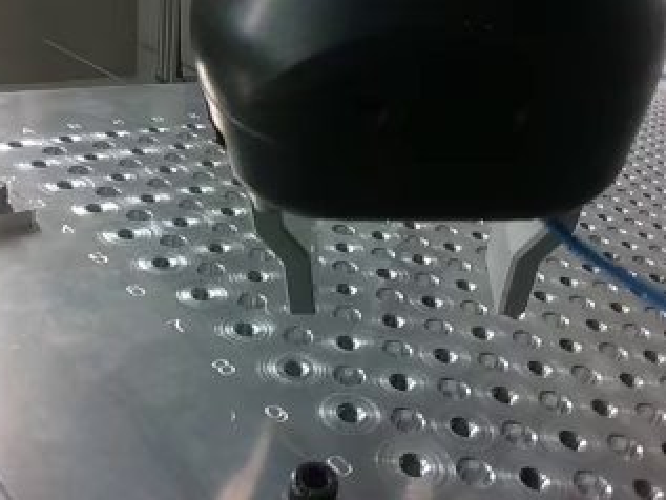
I'm wondering how far the spot at column 461, row 286 is from the perforated table at column 66, row 345. (Unit: mm) A rough figure will do. Return JSON. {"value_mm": 127}
distance from camera to the perforated table at column 66, row 345 in mm? A rough figure will do. Return JSON. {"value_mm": 157}
Give an estimate of the distance between the spot at column 135, row 24 and the spot at column 120, row 70. (Unit: mm) A rough figure will do. Return JSON. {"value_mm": 187}
Camera-to-spot at column 135, row 24 range in mm? A rough figure will do. Return JSON. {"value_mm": 2555}
Order the spot at column 120, row 70 and the spot at column 343, row 387 by distance to the camera: which is closest? Return JSON. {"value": "spot at column 343, row 387"}
